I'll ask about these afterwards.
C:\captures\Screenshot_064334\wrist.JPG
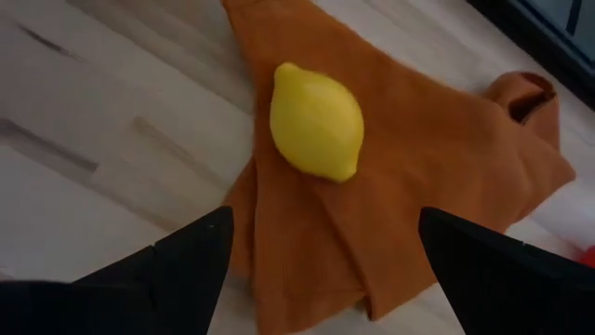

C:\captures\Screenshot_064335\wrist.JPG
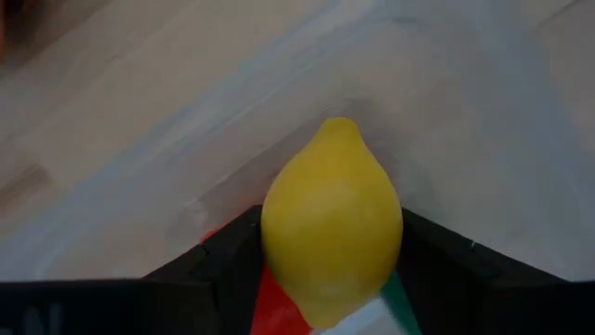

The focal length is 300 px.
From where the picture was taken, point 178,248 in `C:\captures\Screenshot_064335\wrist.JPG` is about 15.0 centimeters away.
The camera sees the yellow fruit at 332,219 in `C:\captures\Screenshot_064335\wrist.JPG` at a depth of 7.9 centimeters.
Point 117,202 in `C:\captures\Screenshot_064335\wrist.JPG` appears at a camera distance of 14.5 centimeters.
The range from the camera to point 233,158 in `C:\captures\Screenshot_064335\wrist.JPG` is 14.1 centimeters.
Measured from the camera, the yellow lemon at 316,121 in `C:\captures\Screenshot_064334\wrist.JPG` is 13.2 centimeters away.
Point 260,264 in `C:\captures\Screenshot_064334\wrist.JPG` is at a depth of 14.2 centimeters.
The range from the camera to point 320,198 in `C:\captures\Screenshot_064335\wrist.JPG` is 8.0 centimeters.
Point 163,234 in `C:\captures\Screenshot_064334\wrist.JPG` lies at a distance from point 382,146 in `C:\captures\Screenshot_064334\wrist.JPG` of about 11.9 centimeters.
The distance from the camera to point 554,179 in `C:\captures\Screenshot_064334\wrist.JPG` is 18.2 centimeters.
